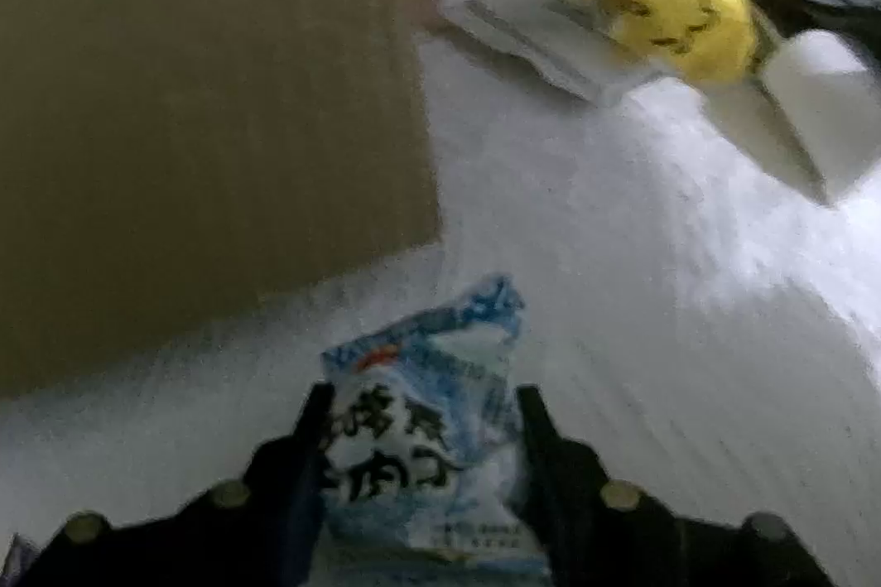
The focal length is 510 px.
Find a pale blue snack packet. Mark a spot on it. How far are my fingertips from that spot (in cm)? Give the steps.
Where the fingertips would meet: at (419, 406), depth ≈ 13.1 cm
Pale blue snack packet: at (426, 458), depth ≈ 8.9 cm
Forward = object depth - fingertip depth = 8.9 - 13.1 = -4.2 cm
Right of the fingertips ≈ 0.1 cm
Down from the fingertips ≈ -0.1 cm
Straight-line distance = sqrt(forward^2 + right^2 + down^2) = sqrt((-4.2)^2 + 0.1^2 + (-0.1)^2) = 4.2 cm
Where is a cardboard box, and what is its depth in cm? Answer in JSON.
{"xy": [113, 96], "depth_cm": 7.8}
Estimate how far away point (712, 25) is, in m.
0.154
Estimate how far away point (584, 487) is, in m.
0.082
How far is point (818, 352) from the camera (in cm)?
13.7
